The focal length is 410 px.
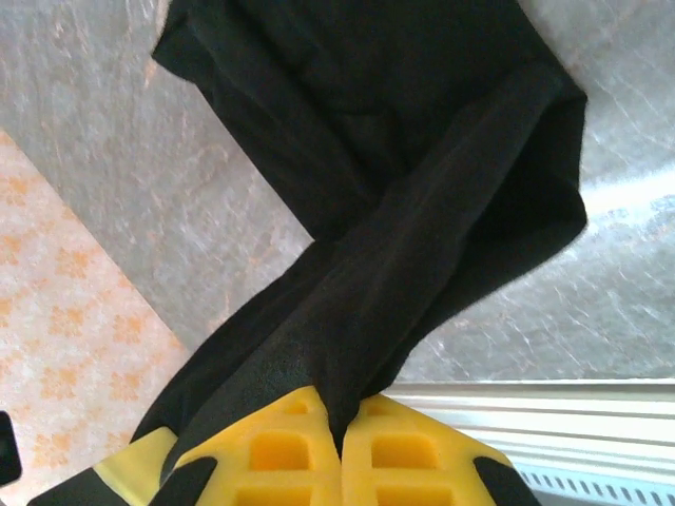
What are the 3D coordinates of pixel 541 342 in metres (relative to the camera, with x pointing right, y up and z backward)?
(0.154, -0.071, -0.316)

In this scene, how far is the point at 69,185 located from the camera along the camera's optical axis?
592mm

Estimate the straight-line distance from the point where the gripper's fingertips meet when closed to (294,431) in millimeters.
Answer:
25

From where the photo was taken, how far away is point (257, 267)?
1.504 feet

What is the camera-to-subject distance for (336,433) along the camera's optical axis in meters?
0.070

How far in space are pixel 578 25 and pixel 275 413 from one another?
0.226 metres

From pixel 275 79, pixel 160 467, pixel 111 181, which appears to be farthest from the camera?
pixel 111 181

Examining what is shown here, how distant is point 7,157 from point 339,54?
25.85 inches

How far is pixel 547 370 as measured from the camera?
12.95 inches

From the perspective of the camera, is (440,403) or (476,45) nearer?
(476,45)

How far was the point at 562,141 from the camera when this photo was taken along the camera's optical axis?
0.674ft

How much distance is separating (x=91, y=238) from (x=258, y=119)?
0.540m

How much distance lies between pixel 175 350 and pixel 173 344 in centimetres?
1.2

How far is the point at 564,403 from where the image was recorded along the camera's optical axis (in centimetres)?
33.8

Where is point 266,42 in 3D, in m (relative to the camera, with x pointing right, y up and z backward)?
(-0.050, 0.137, -0.270)

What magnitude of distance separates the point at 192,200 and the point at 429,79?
0.308 m

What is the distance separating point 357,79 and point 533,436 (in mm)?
351

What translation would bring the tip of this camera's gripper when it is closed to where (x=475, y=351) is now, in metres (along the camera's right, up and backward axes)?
(0.116, -0.054, -0.265)

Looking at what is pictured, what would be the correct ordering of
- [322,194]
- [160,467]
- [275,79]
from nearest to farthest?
[160,467] → [275,79] → [322,194]

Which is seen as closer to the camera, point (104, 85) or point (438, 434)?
point (438, 434)

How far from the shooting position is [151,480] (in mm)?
199

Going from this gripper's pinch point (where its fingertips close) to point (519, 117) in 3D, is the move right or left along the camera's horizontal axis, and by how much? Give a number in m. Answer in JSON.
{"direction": "right", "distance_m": 0.077}

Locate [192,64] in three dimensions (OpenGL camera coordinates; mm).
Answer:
(-114, 141, -311)

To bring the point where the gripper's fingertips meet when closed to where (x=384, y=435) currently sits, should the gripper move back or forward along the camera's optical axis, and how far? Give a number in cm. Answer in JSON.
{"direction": "back", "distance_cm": 2.3}

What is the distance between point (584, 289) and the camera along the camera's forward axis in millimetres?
274

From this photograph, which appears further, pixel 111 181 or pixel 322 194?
pixel 111 181

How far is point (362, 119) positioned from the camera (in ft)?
0.871
